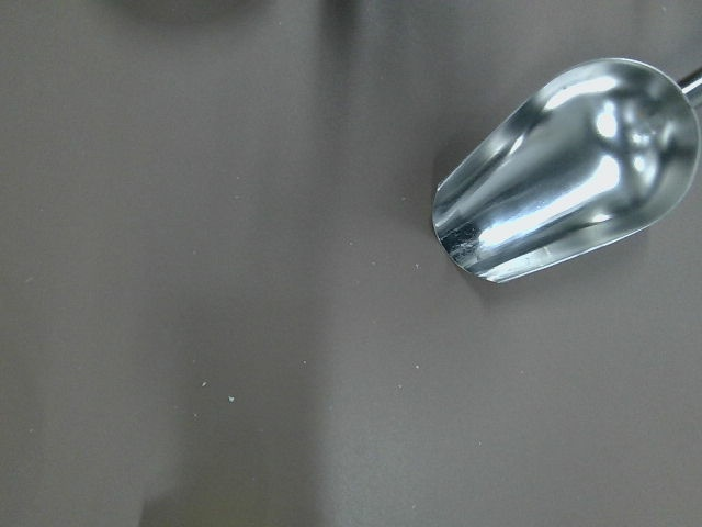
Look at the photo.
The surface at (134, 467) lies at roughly 12.6 inches from the camera.
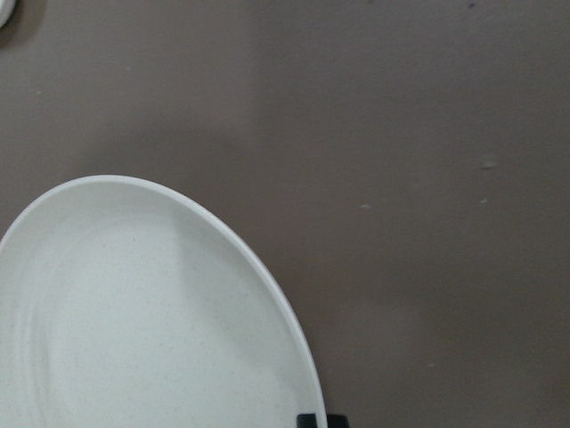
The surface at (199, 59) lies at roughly 8.5 inches from the camera.
